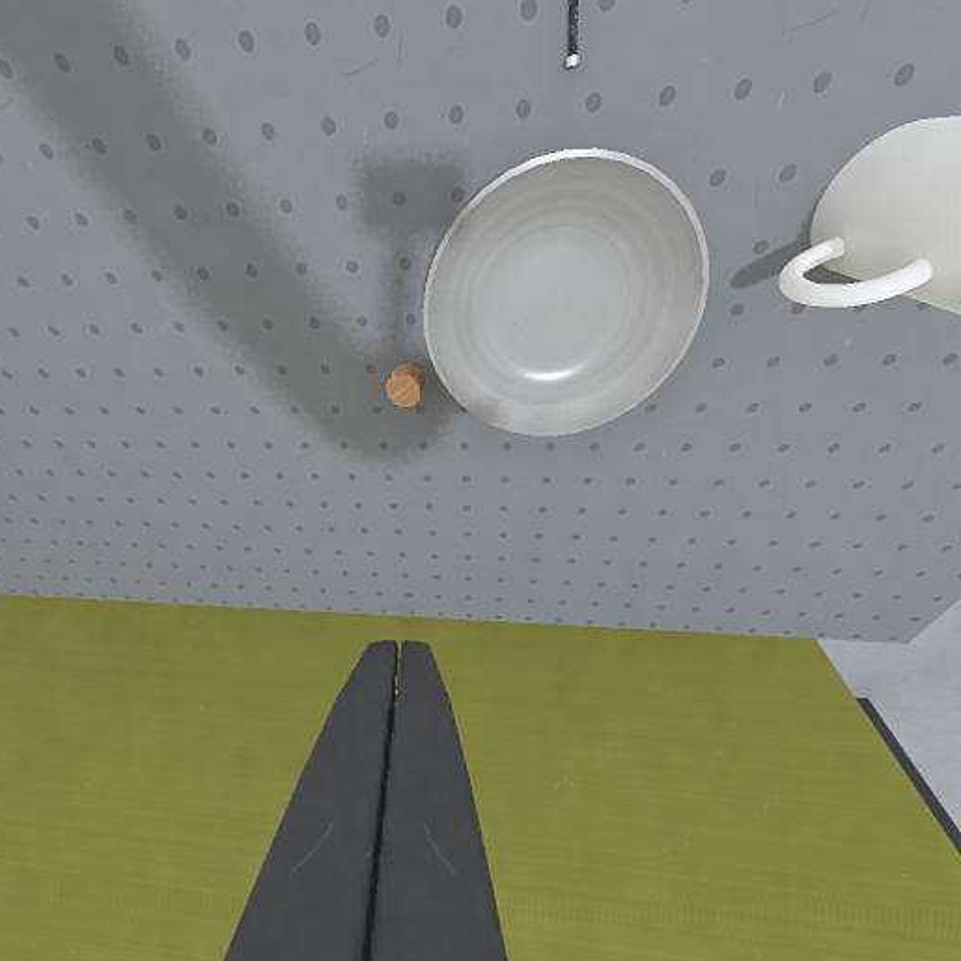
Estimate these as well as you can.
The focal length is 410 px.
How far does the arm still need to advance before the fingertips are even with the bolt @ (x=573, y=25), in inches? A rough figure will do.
9 in
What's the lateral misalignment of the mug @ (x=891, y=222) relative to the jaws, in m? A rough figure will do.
Right 0.22 m
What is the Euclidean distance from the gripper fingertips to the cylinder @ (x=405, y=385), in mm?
229 mm
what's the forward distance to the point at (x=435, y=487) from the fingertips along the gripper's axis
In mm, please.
249 mm
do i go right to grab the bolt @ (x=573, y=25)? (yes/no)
Yes
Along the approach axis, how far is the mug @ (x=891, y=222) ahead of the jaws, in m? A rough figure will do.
0.17 m
